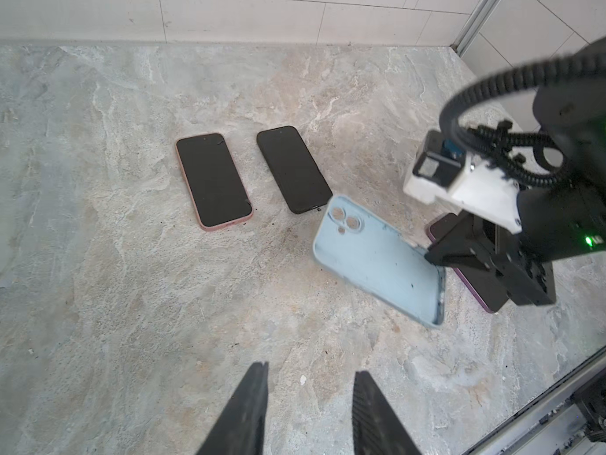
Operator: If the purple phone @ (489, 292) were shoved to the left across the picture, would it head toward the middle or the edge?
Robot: the middle
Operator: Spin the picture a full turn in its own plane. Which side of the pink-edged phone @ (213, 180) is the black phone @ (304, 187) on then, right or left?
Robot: right
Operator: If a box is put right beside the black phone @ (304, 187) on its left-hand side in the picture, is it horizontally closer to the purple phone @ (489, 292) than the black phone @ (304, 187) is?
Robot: no
